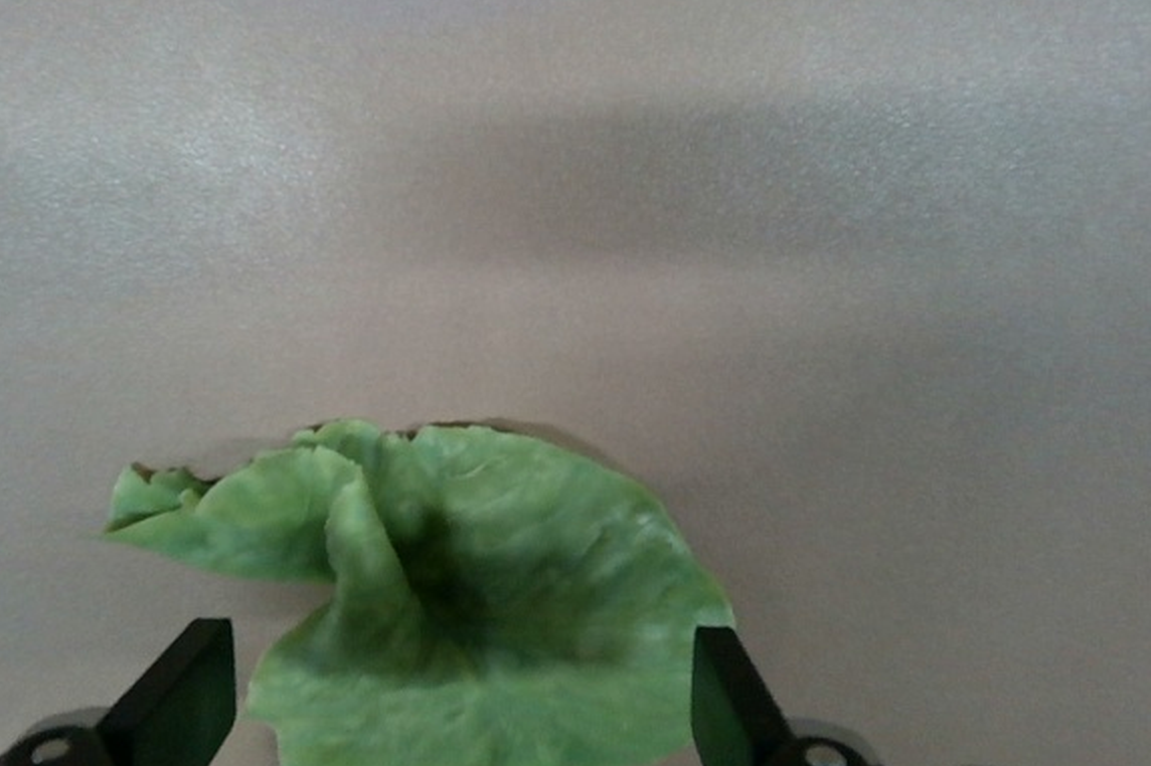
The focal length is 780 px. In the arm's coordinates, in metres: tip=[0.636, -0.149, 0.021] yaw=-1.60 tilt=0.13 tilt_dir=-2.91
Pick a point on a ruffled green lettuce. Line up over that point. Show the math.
Ruffled green lettuce: at (500, 640)
Where the gripper would land: (466, 623)
Error right in the image ≈ 0.007 m
Error up in the image ≈ -0.004 m
Image right, in the arm's axes = (cos(yaw), sin(yaw)) = (cos(-1.60), sin(-1.60)) = (-0.029, -1.000)
Image up, in the arm's axes = (-sin(yaw), cos(yaw)) = (1.000, -0.029)
Move = error right * image right + error up * image up = 0.007 * (-0.029, -1.000) + (-0.004) * (1.000, -0.029) = (-0.004, -0.007) m
New position = tip + move = (0.636, -0.149) + (-0.004, -0.007) = (0.632, -0.156) m
Length of the move = sqrt((-0.004)^2 + (-0.007)^2) = 0.008 m
Lined up before moving (within 0.02 m)? 0.008 < 0.02, so yes
